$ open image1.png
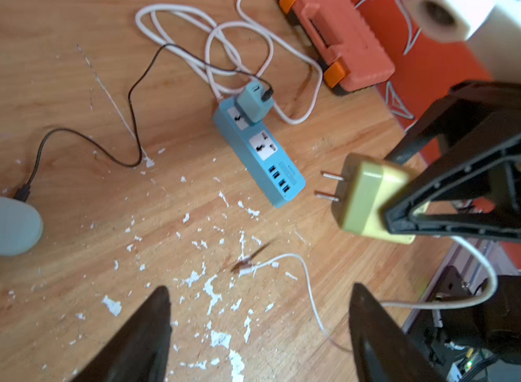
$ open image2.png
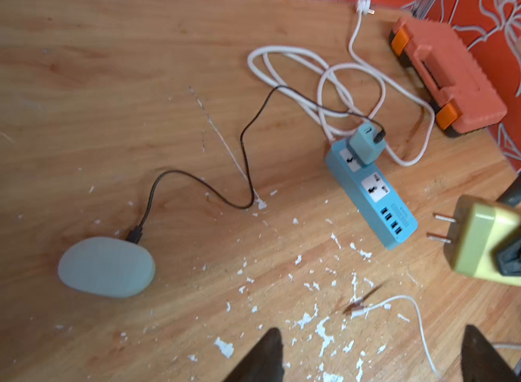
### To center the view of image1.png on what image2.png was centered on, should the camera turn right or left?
left

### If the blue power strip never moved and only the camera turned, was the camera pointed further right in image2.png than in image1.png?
no

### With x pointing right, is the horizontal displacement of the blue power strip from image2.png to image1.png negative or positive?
negative

